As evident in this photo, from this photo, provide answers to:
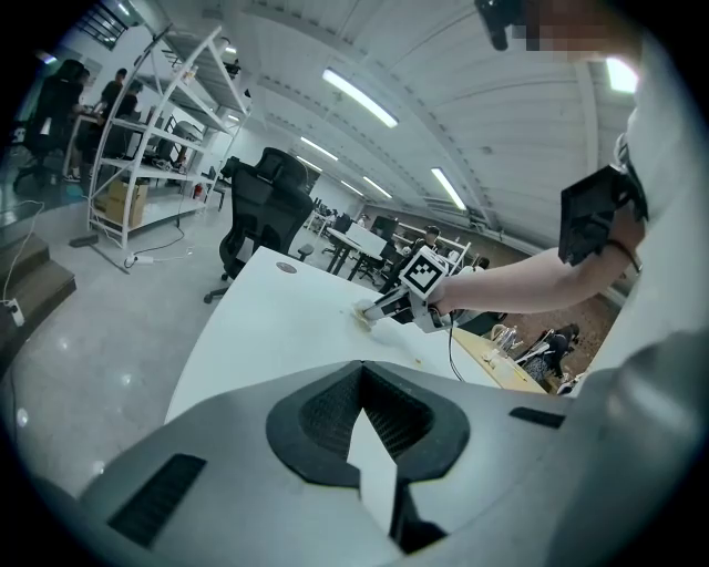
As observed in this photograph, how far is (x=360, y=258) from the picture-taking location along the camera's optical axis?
2735 mm

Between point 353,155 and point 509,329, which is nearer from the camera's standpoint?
point 509,329

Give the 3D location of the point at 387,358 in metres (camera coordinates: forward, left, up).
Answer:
(0.312, -0.056, -0.153)

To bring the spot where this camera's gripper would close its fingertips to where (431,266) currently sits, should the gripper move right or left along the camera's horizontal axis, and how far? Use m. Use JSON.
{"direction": "right", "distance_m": 0.122}

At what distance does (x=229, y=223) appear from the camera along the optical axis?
8.111 ft

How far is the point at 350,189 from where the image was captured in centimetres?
518.4

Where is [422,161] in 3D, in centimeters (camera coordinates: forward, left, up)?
(289.6, -131.1, 247.0)

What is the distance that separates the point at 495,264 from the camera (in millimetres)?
3135

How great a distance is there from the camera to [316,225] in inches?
213.09

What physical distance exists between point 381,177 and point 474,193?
308.8 centimetres

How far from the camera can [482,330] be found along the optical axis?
4.055ft

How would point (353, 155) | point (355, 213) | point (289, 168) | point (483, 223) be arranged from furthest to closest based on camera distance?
point (355, 213)
point (353, 155)
point (483, 223)
point (289, 168)

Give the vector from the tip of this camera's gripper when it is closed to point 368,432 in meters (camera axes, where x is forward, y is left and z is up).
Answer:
(0.045, -0.003, -0.122)

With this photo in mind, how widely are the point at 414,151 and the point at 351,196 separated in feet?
9.46

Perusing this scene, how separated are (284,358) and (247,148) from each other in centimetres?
640.0

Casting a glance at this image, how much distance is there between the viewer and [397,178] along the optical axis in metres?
4.25

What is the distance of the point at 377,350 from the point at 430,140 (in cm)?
326.4

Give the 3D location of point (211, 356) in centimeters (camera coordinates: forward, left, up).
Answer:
(13.5, 15.6, -7.9)

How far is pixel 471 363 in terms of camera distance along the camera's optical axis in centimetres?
50.6

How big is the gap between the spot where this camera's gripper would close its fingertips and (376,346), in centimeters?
23.7

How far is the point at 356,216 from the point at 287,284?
5.50m

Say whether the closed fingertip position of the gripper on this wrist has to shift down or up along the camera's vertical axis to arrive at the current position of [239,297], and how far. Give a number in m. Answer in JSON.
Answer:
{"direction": "up", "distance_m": 0.027}

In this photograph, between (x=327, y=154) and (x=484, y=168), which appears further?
(x=327, y=154)

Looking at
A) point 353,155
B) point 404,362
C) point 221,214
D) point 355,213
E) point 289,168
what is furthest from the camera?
point 355,213

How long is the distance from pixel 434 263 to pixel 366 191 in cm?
569.9

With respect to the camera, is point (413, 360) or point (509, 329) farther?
point (509, 329)

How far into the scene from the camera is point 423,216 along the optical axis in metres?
5.05
